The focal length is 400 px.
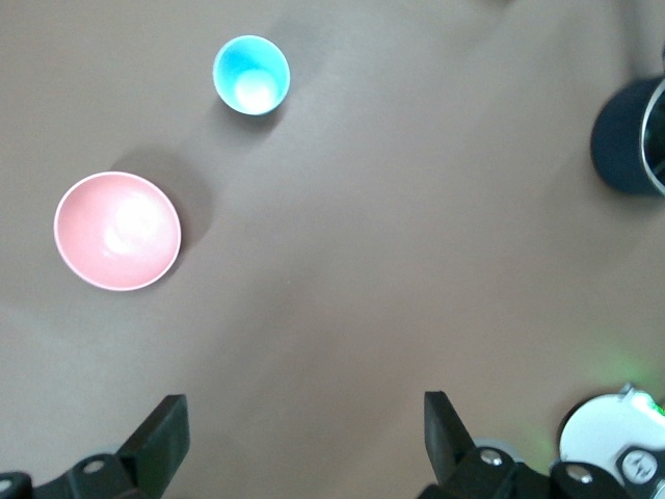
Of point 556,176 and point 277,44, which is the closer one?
point 277,44

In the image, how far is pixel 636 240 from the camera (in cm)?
59.0

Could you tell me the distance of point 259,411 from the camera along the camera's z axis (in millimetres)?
569

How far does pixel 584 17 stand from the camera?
519 mm

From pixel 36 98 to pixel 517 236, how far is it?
0.633 meters

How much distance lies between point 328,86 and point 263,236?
0.205 meters

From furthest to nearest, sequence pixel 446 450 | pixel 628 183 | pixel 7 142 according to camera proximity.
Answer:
pixel 628 183 → pixel 7 142 → pixel 446 450

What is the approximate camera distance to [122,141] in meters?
0.482

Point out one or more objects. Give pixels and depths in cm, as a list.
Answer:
- dark cup (630, 139): 48.8 cm

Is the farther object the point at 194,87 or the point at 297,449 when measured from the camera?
the point at 297,449

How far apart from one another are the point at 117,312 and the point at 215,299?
12.6cm

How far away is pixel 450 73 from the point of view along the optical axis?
512mm

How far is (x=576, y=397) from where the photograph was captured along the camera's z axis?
24.79 inches

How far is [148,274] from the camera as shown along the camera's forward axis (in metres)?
0.491

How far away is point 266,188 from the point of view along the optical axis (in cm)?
51.2

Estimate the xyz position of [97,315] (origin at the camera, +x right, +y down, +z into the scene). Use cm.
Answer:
(-30.8, 8.3, 51.7)

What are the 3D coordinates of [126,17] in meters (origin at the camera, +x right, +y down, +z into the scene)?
(-0.240, -0.269, 0.458)

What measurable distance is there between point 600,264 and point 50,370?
2.565ft
